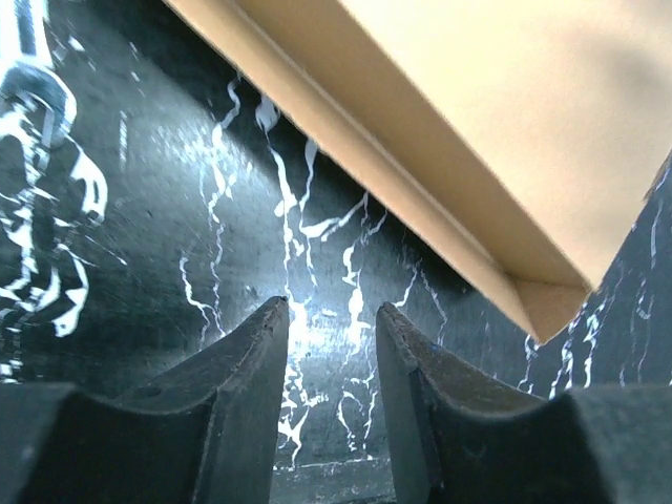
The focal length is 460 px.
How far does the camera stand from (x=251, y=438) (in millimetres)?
90

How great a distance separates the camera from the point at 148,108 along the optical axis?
20.3 centimetres

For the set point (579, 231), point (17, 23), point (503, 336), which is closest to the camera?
point (17, 23)

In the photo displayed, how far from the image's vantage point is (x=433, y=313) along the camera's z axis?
0.888 ft

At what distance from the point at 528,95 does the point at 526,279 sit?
11.0cm

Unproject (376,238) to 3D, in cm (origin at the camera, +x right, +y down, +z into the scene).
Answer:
(2.2, -0.7, 25.2)

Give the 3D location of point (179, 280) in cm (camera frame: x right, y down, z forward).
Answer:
(-7.4, 1.4, 21.3)

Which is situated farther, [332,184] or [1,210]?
[332,184]

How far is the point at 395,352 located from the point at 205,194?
5.73 inches

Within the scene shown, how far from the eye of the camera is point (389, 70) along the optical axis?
187 millimetres

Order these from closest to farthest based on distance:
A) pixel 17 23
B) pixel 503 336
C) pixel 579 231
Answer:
pixel 17 23 < pixel 579 231 < pixel 503 336

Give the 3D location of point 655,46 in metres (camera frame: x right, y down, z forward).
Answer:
(0.172, -0.111, 0.242)

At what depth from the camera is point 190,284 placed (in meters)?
0.215

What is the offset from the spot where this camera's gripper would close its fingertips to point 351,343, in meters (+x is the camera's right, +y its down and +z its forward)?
(0.010, 0.032, 0.101)

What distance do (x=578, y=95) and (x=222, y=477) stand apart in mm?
232

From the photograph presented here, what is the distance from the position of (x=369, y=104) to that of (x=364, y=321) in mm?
115

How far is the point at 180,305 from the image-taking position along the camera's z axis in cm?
21.4

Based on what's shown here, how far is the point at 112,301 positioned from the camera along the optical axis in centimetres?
20.2

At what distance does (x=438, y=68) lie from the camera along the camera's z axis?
18.8 cm

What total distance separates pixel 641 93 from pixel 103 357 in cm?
29.9

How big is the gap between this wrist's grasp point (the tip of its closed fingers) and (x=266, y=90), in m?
0.097

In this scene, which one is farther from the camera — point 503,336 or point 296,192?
point 503,336

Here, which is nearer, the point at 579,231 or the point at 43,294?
the point at 43,294

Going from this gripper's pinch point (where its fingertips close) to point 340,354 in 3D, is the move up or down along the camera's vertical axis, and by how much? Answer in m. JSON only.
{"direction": "down", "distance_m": 0.037}

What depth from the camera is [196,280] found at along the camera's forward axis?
21.6 cm

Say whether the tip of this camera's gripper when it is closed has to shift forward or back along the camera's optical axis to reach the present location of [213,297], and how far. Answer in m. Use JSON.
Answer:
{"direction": "forward", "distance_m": 0.070}

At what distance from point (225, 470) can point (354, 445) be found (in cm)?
20.4
